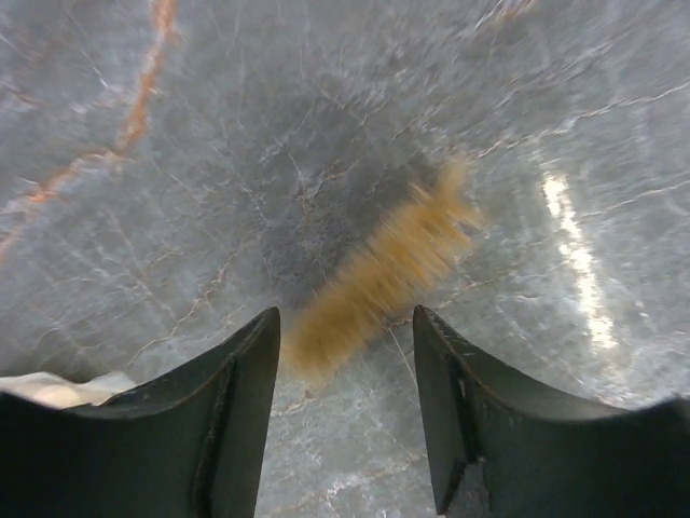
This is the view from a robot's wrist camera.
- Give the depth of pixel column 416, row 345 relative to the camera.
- approx. 0.130 meters
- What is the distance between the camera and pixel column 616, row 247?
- approx. 0.143 meters
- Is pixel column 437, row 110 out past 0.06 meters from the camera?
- yes
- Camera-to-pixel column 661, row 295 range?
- approx. 0.147 meters
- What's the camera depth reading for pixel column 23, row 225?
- approx. 0.165 meters
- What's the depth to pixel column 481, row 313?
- approx. 0.156 meters
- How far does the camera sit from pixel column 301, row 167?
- approx. 0.146 meters
